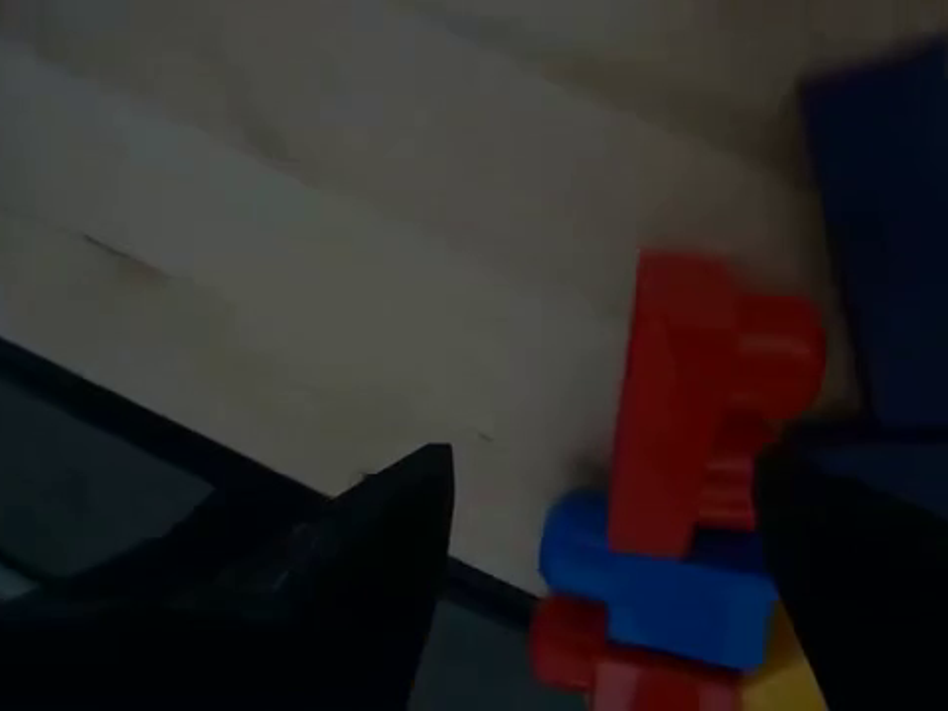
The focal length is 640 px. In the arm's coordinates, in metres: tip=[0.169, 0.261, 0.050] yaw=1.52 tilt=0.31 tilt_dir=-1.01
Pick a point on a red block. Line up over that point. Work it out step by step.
Red block: pixel (702, 427)
Spot straight below the gripper: (630, 389)
Gap right in the picture ≈ 0.015 m
Gap up in the picture ≈ -0.007 m
Picture right, in the arm's axes = (cos(yaw), sin(yaw)) = (cos(1.52), sin(1.52)) = (0.051, 0.999)
Picture up, in the arm's axes = (-sin(yaw), cos(yaw)) = (-0.999, 0.051)
Move = gap right · picture right + gap up · picture up = 0.015 · (0.051, 0.999) + (-0.007) · (-0.999, 0.051) = (0.008, 0.015) m
New position = tip + move = (0.169, 0.261) + (0.008, 0.015) = (0.177, 0.276) m
Distance to move = √(0.008² + 0.015²) = 0.017 m
Lined up before the move (within 0.02 m)? 0.017 < 0.02, so yes
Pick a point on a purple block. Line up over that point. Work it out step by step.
Purple block: pixel (899, 236)
Spot straight below the gripper: (630, 389)
Gap right in the picture ≈ 0.047 m
Gap up in the picture ≈ 0.029 m
Picture right, in the arm's axes = (cos(yaw), sin(yaw)) = (cos(1.52), sin(1.52)) = (0.051, 0.999)
Picture up, in the arm's axes = (-sin(yaw), cos(yaw)) = (-0.999, 0.051)
Move = gap right · picture right + gap up · picture up = 0.047 · (0.051, 0.999) + 0.029 · (-0.999, 0.051) = (-0.027, 0.048) m
New position = tip + move = (0.169, 0.261) + (-0.027, 0.048) = (0.142, 0.309) m
Distance to move = √((-0.027)² + 0.048²) = 0.055 m
Lined up before the move (within 0.02 m)? 0.055 ≥ 0.02, so no
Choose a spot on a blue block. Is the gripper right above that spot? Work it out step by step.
Blue block: pixel (660, 591)
Spot straight below the gripper: (630, 389)
Gap right in the picture ≈ 0.011 m
Gap up in the picture ≈ -0.058 m
Picture right, in the arm's axes = (cos(yaw), sin(yaw)) = (cos(1.52), sin(1.52)) = (0.051, 0.999)
Picture up, in the arm's axes = (-sin(yaw), cos(yaw)) = (-0.999, 0.051)
Move = gap right · picture right + gap up · picture up = 0.011 · (0.051, 0.999) + (-0.058) · (-0.999, 0.051) = (0.059, 0.008) m
New position = tip + move = (0.169, 0.261) + (0.059, 0.008) = (0.228, 0.269) m
Distance to move = √(0.059² + 0.008²) = 0.060 m
Lined up (within 0.02 m)? 0.060 ≥ 0.02, so no
